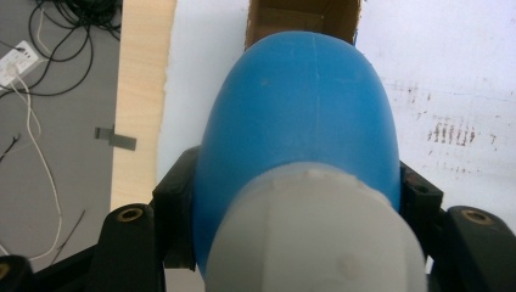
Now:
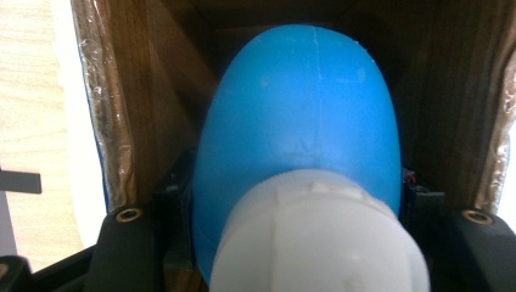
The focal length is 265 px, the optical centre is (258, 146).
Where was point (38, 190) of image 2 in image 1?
[133, 148]
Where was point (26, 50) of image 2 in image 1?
[145, 68]
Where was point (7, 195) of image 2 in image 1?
[114, 149]
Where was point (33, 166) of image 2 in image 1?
[134, 133]
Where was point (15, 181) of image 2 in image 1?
[121, 142]
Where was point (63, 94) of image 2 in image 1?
[161, 94]
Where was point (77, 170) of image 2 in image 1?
[162, 138]
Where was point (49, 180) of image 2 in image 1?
[141, 143]
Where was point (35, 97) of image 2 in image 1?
[144, 94]
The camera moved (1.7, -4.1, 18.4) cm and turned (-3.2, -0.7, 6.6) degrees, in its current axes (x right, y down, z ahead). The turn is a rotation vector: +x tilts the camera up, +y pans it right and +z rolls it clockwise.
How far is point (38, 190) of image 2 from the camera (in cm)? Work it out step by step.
In image 1: (133, 148)
Lens distortion: small
With the camera's turn undone = (133, 148) rotated by (3.2, 0.7, -6.6) degrees = (137, 147)
Parallax in x = 137 − 38 = 99 px
Pixels from centre = 137 − 258 = -121 px
Depth = (focal length × move right − pixels from centre × move ahead) / parallax = (265 × 1.7 − (-121) × 18.4) / 99 = (450.5 − (-2226.4)) / 99 = 2676.9 / 99 = 27.0 cm
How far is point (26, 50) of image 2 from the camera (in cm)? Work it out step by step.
In image 1: (145, 68)
Lens distortion: small
With the camera's turn undone = (145, 68) rotated by (3.2, 0.7, -6.6) degrees = (138, 66)
Parallax in x = 138 − 26 = 112 px
Pixels from centre = 138 − 258 = -120 px
Depth = (focal length × move right − pixels from centre × move ahead) / parallax = (265 × 1.7 − (-120) × 18.4) / 112 = (450.5 − (-2208)) / 112 = 2658.5 / 112 = 23.7 cm
